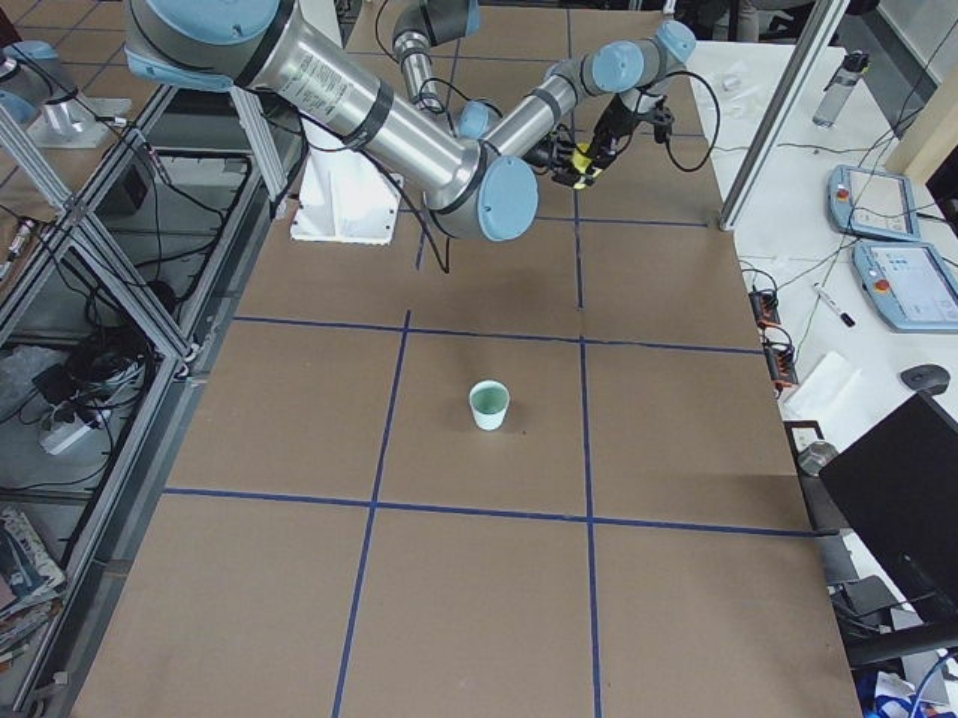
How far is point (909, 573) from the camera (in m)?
0.88
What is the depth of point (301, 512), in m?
1.01
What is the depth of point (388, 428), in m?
1.11
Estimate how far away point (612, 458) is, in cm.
107.7
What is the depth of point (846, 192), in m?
1.64
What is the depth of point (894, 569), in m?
0.89
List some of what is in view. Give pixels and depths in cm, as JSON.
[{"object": "black monitor", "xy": [895, 482], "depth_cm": 82.7}, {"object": "orange black power strip", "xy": [776, 346], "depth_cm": 129.8}, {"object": "black computer mouse", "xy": [934, 379], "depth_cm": 127.6}, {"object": "aluminium frame post", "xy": [821, 26], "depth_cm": 101.7}, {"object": "stack of magazines", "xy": [32, 581], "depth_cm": 152.4}, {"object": "clear water bottle", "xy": [856, 62], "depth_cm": 174.3}]
